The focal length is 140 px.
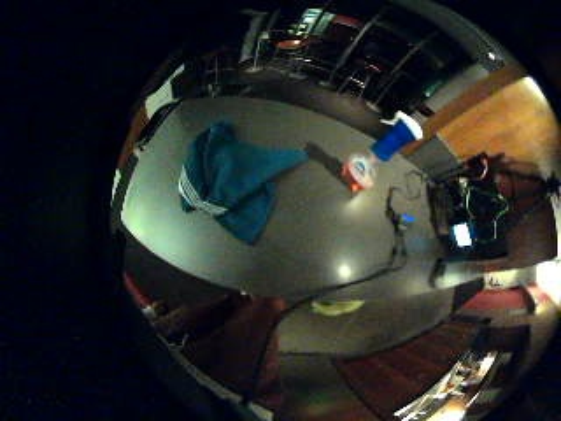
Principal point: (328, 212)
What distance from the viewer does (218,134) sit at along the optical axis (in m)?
0.294

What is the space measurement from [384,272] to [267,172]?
427 mm

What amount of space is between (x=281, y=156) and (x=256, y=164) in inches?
2.77

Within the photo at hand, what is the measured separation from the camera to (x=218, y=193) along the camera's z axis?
0.873 ft

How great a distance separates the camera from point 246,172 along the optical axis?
31.2 centimetres

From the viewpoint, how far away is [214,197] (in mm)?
261

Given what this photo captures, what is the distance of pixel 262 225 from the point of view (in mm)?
300

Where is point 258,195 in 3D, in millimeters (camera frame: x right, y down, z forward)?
(-168, -40, 316)

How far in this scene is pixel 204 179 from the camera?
0.838 feet

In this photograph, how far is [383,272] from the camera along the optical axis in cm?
37.8

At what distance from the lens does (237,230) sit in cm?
27.2

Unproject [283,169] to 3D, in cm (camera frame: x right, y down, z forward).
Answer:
(-12.1, -11.3, 35.7)

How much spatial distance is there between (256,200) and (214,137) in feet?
0.808

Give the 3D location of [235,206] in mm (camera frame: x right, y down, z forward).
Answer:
(-213, -14, 284)

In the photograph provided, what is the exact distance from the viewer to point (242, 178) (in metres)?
0.304

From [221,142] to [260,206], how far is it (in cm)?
22.7
